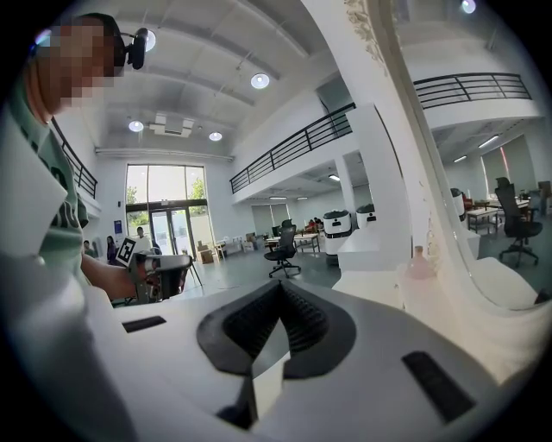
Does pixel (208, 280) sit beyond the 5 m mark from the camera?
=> no
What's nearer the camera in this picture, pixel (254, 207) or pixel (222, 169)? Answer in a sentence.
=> Comparing pixel (254, 207) with pixel (222, 169), the nearer to the camera is pixel (222, 169).
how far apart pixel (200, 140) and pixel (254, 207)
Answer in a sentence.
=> The distance of pixel (200, 140) from pixel (254, 207) is about 4.47 m.
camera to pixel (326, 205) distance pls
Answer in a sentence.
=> The distance from the camera to pixel (326, 205) comes out to 6.85 m.
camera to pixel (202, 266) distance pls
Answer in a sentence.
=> From the viewpoint of this photo, pixel (202, 266) is 4.30 m away.
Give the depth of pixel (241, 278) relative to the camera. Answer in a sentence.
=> In camera coordinates, pixel (241, 278) has a depth of 2.90 m.
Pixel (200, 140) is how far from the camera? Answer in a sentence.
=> The distance from the camera to pixel (200, 140) comes out to 5.21 m.
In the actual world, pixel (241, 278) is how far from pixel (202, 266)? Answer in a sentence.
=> From pixel (241, 278) to pixel (202, 266) it is 2.42 m.
